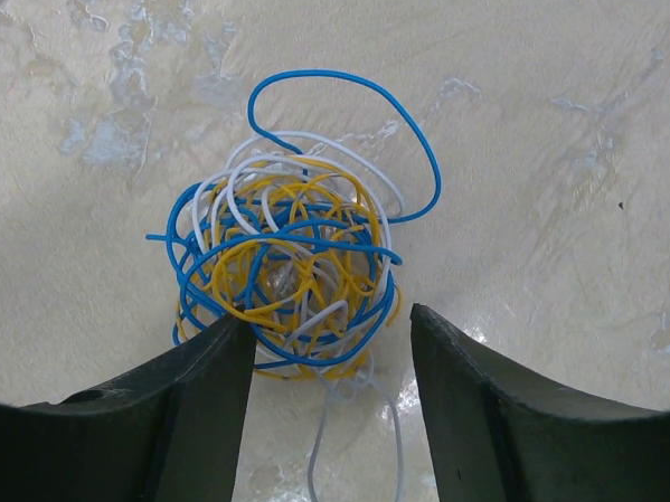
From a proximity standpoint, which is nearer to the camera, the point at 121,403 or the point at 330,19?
the point at 121,403

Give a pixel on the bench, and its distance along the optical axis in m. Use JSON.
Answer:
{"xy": [551, 155], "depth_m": 0.189}

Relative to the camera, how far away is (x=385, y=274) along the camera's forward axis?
153 mm

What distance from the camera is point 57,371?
0.171 metres

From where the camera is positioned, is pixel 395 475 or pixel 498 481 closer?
pixel 498 481

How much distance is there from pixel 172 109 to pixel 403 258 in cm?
11.1

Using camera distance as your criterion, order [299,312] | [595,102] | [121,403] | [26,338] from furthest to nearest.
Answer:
[595,102], [26,338], [299,312], [121,403]

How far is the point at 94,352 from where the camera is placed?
17.2 centimetres

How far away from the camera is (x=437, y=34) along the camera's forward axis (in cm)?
18.7

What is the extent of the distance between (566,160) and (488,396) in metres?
0.150

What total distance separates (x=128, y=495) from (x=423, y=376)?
0.088 metres

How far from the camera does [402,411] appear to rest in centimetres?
18.0

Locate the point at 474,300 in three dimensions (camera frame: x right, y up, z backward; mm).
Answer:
(59, -21, -184)

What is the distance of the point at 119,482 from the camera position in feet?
0.192

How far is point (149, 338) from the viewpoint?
17.4 centimetres

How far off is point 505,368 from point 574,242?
0.404 feet

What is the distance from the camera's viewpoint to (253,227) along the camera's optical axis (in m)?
0.146

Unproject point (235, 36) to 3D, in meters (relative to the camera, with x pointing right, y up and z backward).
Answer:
(-0.041, 0.087, -0.181)
